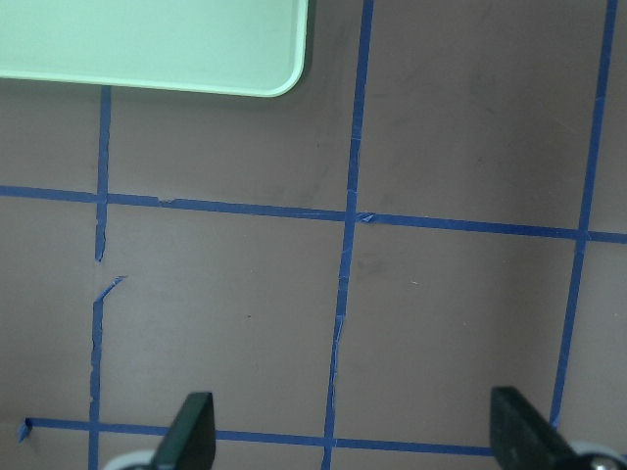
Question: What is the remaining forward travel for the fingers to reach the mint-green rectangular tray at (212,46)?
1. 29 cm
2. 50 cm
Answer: 1.

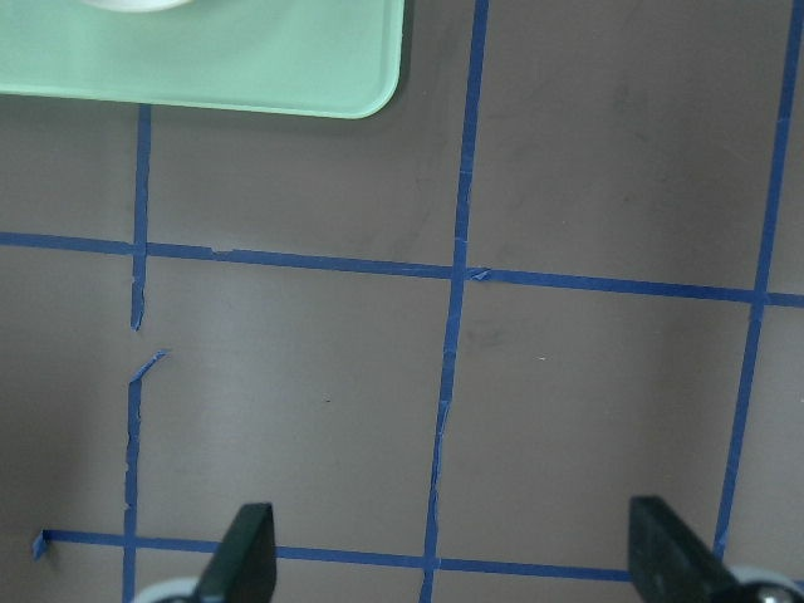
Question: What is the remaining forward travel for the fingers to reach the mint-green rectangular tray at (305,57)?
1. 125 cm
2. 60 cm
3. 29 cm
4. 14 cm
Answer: 3.

